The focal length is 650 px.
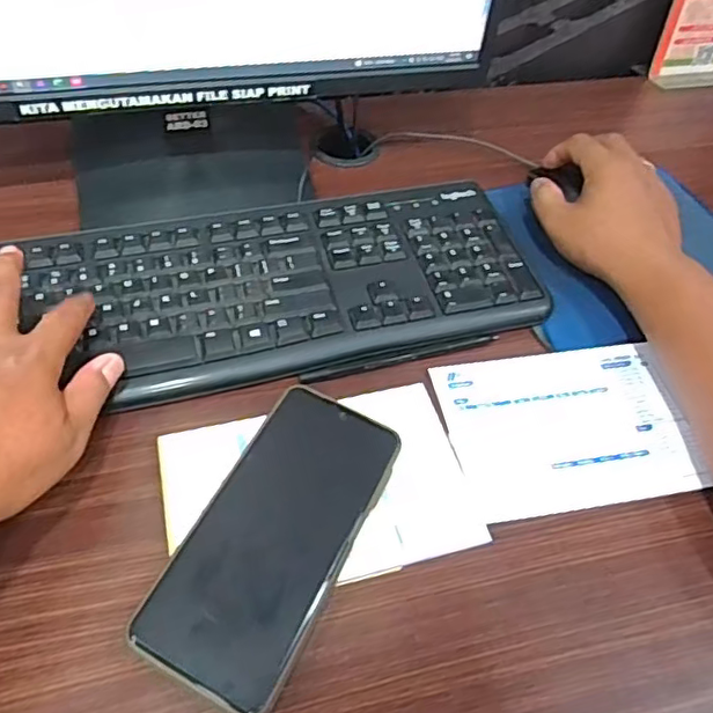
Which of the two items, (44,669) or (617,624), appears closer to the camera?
(44,669)

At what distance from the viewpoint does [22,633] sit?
32.5cm

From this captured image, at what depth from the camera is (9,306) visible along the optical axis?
0.350 meters

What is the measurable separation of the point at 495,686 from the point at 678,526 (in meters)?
0.147

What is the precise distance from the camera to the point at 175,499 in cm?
36.0

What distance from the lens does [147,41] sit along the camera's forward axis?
1.641 ft

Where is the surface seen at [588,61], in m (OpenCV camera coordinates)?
(0.270, -0.344, 0.745)

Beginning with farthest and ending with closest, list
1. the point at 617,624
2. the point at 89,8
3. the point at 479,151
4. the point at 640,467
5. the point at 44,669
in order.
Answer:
1. the point at 479,151
2. the point at 89,8
3. the point at 640,467
4. the point at 617,624
5. the point at 44,669

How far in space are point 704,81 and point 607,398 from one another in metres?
0.507

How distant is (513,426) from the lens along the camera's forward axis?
414 mm

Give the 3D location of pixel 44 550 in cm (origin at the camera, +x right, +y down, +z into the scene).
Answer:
(-16.7, 10.3, 35.1)

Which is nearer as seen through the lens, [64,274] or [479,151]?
[64,274]

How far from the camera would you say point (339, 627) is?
33.5 centimetres

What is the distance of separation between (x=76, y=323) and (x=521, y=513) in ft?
0.910

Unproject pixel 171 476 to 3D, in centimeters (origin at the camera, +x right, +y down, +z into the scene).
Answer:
(-10.4, 6.6, 36.8)

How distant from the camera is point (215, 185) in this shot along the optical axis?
52.9cm

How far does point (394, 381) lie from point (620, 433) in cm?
14.6

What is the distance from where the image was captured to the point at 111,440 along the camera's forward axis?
389 millimetres

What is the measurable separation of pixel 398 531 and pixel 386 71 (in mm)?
357

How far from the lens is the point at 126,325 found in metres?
0.417

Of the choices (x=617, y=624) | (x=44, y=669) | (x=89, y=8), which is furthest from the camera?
(x=89, y=8)

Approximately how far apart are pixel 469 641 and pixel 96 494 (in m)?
0.215

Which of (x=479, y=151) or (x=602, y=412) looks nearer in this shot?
(x=602, y=412)
